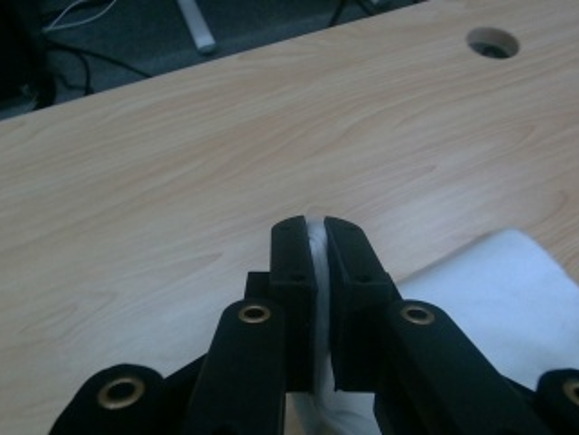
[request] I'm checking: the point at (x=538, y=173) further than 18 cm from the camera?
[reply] yes
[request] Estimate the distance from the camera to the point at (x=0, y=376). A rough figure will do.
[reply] 23 cm
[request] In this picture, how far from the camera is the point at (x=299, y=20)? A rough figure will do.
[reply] 156 cm
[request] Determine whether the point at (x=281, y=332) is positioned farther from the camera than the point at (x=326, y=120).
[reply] no
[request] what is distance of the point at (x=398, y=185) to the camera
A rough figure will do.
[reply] 30 cm
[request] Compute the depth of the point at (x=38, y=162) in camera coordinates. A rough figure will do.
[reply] 31 cm
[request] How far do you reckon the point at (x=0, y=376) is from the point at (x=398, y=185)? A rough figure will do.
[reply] 29 cm
